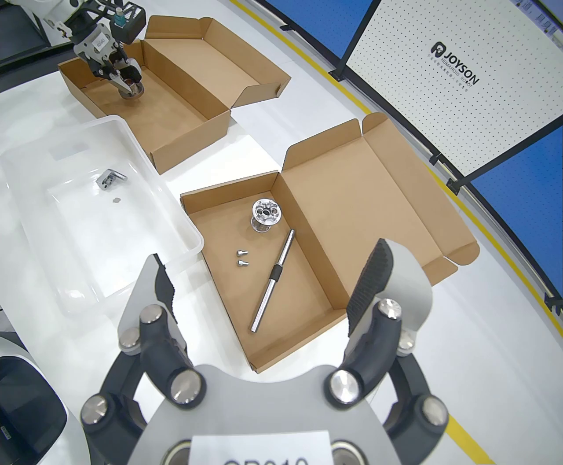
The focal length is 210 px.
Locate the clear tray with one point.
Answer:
(141, 156)

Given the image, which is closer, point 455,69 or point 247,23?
point 455,69

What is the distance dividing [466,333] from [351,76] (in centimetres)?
210.1

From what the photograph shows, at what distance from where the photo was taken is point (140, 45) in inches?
19.62

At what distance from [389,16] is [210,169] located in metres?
1.868

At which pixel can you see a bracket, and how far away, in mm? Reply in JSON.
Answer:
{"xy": [111, 178], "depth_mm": 404}

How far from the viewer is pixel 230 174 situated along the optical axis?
1.603ft

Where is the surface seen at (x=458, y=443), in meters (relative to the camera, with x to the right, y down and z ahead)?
(1.020, 1.142, 1.004)

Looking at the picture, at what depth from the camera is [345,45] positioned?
1614 mm

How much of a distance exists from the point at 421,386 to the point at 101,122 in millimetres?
506

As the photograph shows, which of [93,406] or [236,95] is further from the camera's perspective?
[236,95]

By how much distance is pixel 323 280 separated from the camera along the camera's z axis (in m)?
0.435

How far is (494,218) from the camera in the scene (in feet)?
5.297

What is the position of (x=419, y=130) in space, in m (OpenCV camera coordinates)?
(1.207, -0.827, 1.636)

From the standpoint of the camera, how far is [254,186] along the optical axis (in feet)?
1.489

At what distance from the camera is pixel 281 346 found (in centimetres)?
36.2

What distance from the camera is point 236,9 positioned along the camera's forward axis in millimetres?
1798

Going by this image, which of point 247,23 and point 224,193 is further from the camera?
point 247,23

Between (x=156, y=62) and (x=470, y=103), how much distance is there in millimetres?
1898
